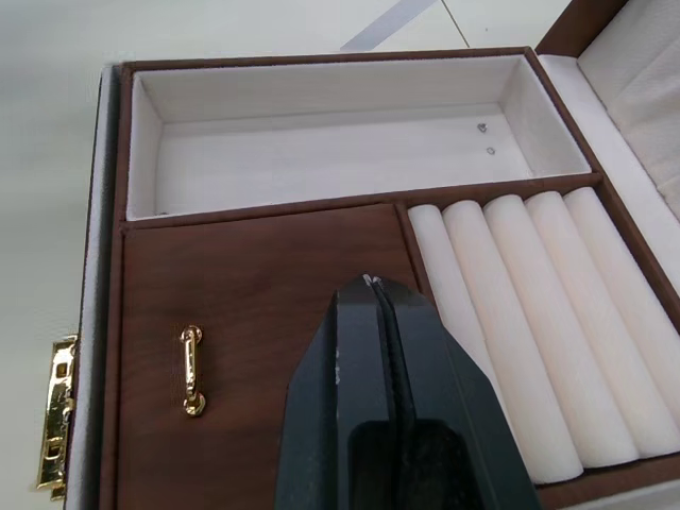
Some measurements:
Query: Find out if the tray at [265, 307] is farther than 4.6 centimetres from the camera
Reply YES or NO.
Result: YES
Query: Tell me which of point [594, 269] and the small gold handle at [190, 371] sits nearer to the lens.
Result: the small gold handle at [190, 371]
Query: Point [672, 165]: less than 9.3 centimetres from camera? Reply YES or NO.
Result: NO
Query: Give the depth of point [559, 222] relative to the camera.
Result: 13 centimetres
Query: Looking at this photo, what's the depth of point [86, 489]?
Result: 9 centimetres
